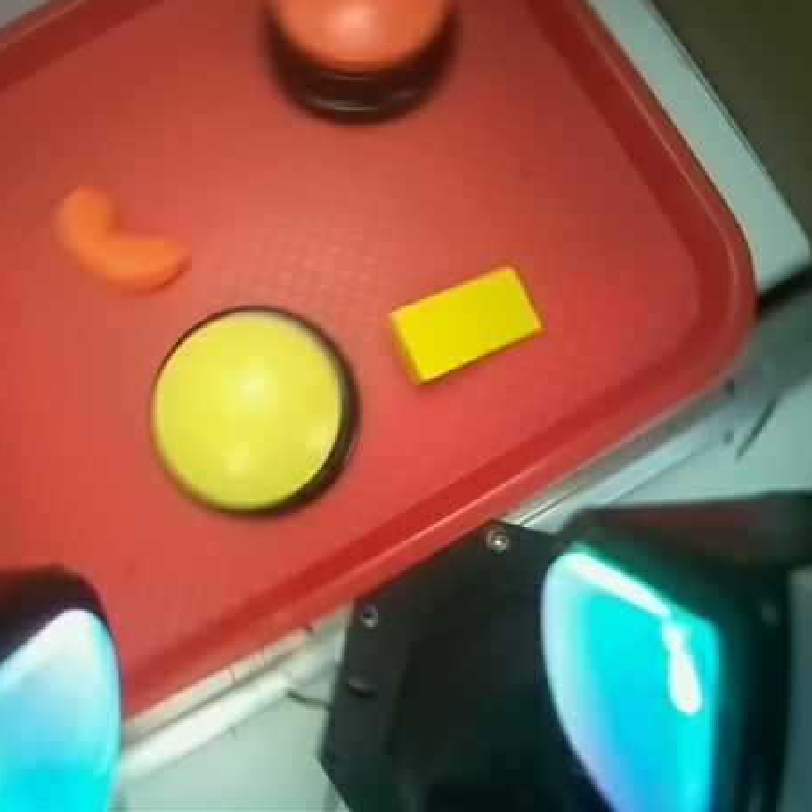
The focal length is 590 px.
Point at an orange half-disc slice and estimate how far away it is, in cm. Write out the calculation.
Location: (114, 243)
Edge pixels: (58, 205), (168, 281)
Size in pixels = sqrt((168 - 58)**2 + (281 - 205)**2) = 134 px
True size ~ 6.3 cm
Distance from the camera = focal length * true size / size in pixels = 590 * 6.3 / 134 = 27.7 cm
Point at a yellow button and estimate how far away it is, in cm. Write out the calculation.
Location: (251, 408)
Edge pixels: (152, 410), (355, 410)
Size in pixels = 355 - 152 = 203 px
True size ~ 8.0 cm
Distance from the camera = focal length * true size / size in pixels = 590 * 8.0 / 203 = 23.3 cm
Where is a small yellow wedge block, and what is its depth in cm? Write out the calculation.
Location: (465, 323)
Edge pixels: (449, 288), (479, 358)
Size in pixels = sqrt((479 - 449)**2 + (358 - 288)**2) = 76 px
True size ~ 3.2 cm
Distance from the camera = focal length * true size / size in pixels = 590 * 3.2 / 76 = 24.8 cm
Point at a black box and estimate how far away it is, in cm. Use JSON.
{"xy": [479, 688], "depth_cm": 18.6}
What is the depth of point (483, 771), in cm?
17.6
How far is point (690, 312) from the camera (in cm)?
25.8
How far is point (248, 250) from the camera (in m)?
0.265
